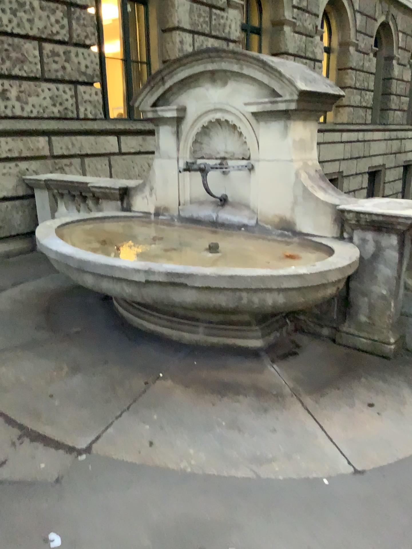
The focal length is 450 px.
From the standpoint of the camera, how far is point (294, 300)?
276 cm

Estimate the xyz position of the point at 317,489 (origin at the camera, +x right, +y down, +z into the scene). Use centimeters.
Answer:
(52, 101, 208)

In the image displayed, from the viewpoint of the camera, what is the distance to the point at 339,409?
2.67 m

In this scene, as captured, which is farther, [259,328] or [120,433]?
[259,328]

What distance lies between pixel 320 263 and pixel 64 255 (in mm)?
1780

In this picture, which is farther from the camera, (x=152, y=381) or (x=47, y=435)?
(x=152, y=381)

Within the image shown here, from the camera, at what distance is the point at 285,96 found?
331 cm

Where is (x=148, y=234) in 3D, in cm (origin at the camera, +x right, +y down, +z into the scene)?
(-59, -36, 468)

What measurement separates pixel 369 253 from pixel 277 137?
1.12 metres

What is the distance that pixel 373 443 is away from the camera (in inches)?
93.7

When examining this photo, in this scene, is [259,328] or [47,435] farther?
[259,328]

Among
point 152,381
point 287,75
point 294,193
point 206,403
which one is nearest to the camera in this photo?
point 206,403

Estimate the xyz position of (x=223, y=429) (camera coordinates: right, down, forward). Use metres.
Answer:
(0.10, 0.89, 2.52)

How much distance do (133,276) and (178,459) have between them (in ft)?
3.65

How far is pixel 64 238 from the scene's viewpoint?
439cm

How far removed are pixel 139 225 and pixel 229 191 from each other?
3.86 feet

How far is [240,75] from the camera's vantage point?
3.60 metres

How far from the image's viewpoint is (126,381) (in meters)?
3.01

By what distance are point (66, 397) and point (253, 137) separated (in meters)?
2.42

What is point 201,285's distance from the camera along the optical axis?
2.72 metres

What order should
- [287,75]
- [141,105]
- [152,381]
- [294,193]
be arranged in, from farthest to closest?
1. [141,105]
2. [294,193]
3. [287,75]
4. [152,381]

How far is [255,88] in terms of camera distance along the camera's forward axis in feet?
11.5

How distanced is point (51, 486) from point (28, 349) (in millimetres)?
1584
